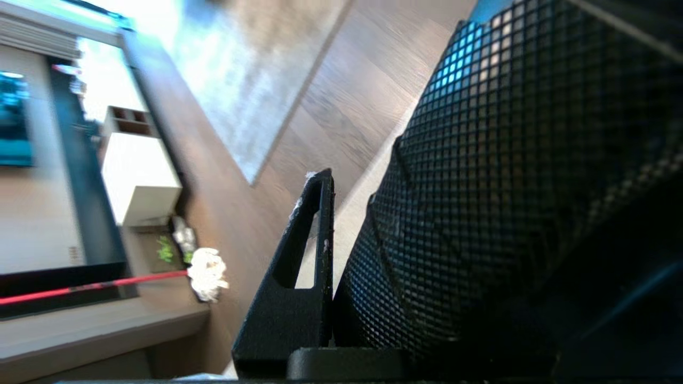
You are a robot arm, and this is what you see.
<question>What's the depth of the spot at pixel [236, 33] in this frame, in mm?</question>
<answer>2252</answer>
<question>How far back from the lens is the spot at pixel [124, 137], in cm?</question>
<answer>266</answer>
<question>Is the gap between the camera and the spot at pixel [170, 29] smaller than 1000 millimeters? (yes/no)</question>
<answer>no</answer>
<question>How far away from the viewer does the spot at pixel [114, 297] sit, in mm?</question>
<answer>2209</answer>
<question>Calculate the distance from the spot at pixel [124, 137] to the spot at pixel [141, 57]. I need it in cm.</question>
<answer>126</answer>
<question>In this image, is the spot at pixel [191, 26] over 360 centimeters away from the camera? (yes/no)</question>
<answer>no</answer>
